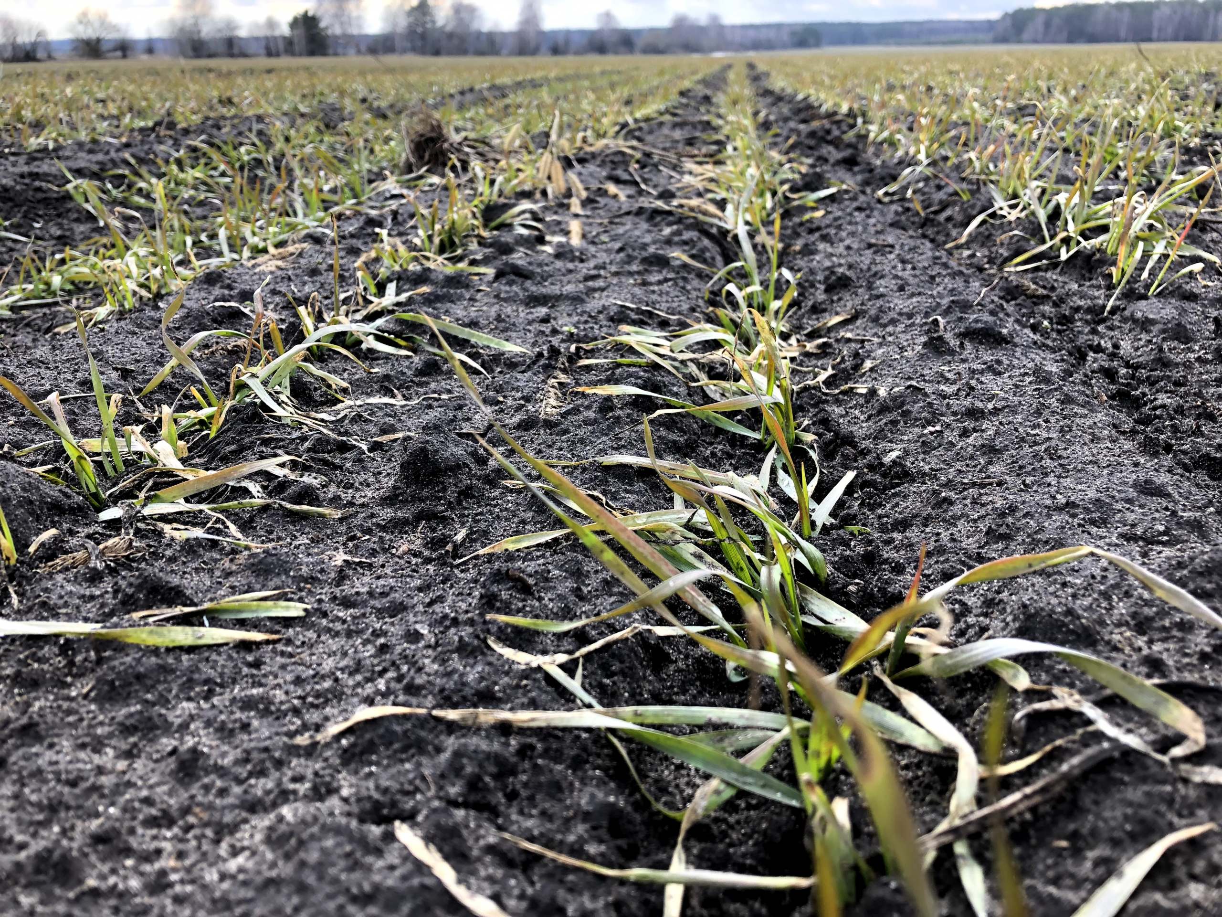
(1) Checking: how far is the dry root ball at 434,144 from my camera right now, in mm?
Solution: 632mm.
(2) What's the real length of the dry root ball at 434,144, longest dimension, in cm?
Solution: 5.0cm.
